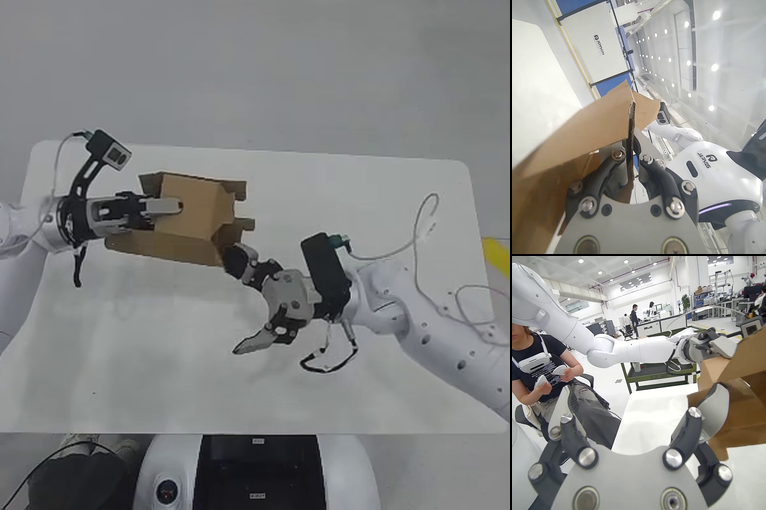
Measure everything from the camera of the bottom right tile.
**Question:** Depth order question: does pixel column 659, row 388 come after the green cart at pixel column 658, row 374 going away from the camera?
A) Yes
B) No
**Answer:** B

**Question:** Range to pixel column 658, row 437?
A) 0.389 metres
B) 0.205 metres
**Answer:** A

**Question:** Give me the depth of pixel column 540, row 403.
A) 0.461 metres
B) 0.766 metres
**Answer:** B

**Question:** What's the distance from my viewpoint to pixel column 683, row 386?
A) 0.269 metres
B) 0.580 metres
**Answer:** B

